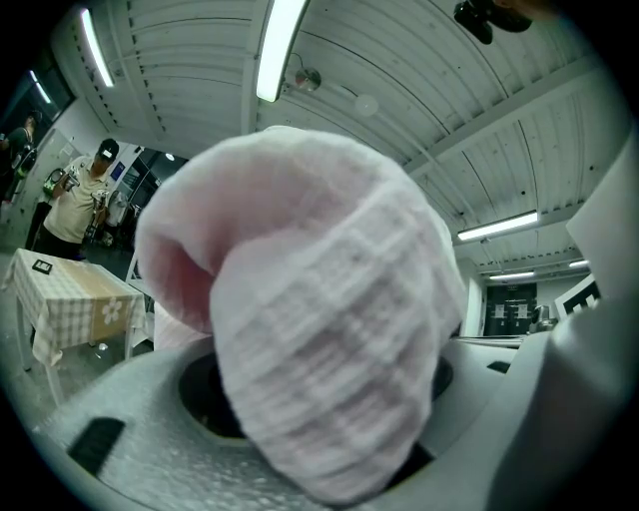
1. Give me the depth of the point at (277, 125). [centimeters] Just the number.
140.5
